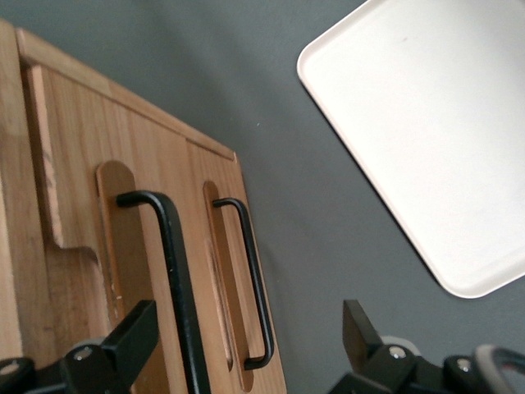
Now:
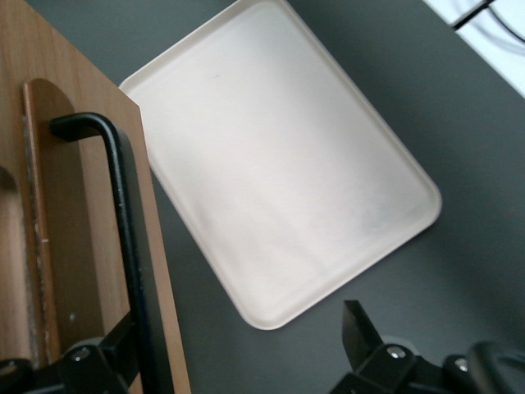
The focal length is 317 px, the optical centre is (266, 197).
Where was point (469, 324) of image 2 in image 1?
out of view
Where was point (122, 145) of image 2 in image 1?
moved
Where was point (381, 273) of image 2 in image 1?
out of view
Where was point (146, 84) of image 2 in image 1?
[326, 50]
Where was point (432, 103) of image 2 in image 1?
out of view
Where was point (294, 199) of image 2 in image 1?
[496, 169]
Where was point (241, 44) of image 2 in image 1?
[434, 2]
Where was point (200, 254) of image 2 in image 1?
[390, 223]
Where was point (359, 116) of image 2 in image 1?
out of view
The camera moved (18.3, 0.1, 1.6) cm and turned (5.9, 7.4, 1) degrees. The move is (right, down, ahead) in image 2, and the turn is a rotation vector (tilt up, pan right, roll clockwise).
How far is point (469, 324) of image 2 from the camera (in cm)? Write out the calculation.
In image 1: out of view, so can't triangulate
Estimated depth ~ 33.9 cm
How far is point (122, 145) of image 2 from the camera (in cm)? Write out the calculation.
In image 1: it moved, so can't triangulate
Estimated depth ~ 14.1 cm
